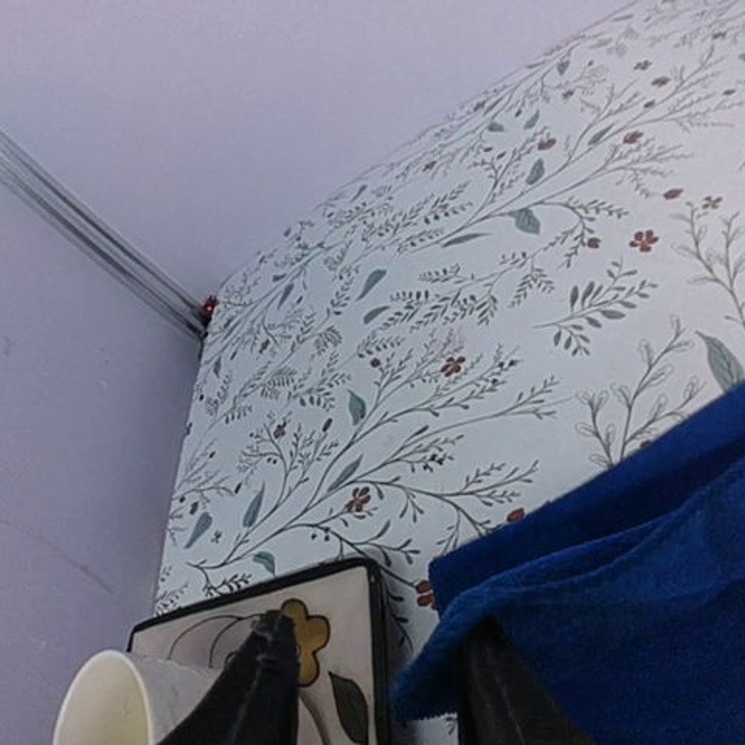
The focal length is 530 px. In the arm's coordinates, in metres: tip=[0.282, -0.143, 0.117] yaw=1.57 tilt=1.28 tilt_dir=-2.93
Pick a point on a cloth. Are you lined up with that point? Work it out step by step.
Cloth: at (688, 601)
Where the gripper would land if lowered vertically: (559, 686)
Gap right in the image ≈ 0.053 m
Gap up in the image ≈ 0.013 m
Image right, in the arm's axes = (cos(yaw), sin(yaw)) = (cos(1.57), sin(1.57)) = (0.001, 1.000)
Image up, in the arm's axes = (-sin(yaw), cos(yaw)) = (-1.000, 0.001)
Move = gap right · image right + gap up · image up = 0.053 · (0.001, 1.000) + 0.013 · (-1.000, 0.001) = (-0.013, 0.053) m
New position = tip + move = (0.282, -0.143) + (-0.013, 0.053) = (0.269, -0.090) m
Length of the move = √((-0.013)² + 0.053²) = 0.055 m
Lined up (within 0.02 m)? 0.055 ≥ 0.02, so no
